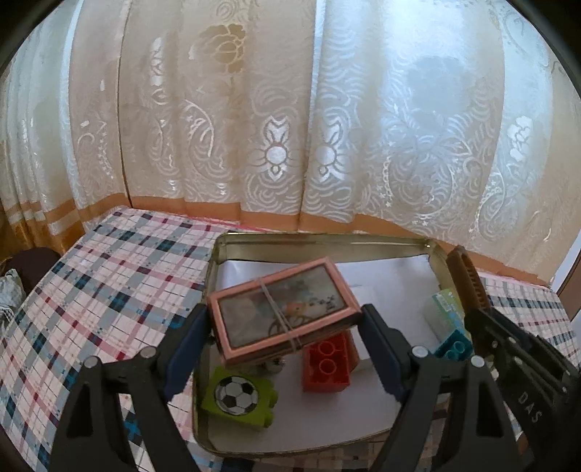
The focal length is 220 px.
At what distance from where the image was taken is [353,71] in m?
0.17

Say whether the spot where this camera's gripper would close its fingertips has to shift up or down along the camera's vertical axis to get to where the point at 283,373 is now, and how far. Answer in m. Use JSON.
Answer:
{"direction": "down", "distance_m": 0.064}

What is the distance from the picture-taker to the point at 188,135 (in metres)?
0.26

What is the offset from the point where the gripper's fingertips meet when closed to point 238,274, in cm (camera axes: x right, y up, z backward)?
(-4.9, 0.7, -10.0)

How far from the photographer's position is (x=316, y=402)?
13.6 cm

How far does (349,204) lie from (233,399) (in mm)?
255

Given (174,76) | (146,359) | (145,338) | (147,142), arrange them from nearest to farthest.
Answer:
(146,359) < (145,338) < (174,76) < (147,142)

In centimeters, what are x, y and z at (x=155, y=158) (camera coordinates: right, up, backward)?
(-19.9, 13.8, -28.1)

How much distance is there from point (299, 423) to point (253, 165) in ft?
0.92

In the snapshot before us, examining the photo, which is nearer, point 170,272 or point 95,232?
point 170,272

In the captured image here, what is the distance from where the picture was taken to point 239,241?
0.769 ft

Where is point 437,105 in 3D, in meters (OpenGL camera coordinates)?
(0.195, 0.182, -0.187)

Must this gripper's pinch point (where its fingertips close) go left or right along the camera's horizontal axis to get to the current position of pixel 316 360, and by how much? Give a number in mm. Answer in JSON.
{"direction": "right", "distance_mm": 24}

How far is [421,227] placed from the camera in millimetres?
291

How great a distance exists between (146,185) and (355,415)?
0.42 meters

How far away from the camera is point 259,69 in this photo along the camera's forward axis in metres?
0.19

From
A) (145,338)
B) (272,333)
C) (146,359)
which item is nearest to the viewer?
(146,359)

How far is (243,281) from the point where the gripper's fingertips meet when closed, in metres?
0.11

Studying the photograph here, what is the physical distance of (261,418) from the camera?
9.9 centimetres

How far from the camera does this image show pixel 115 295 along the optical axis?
7.66 inches

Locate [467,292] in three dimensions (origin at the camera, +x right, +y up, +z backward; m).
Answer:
(0.142, -0.034, -0.127)

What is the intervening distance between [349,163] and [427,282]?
18.7cm

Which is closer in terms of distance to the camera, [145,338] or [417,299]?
[145,338]

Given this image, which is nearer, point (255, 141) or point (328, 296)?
point (328, 296)

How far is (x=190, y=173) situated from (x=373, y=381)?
1.115 ft

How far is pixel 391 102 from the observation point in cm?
22.0

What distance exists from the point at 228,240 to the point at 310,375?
15.4cm
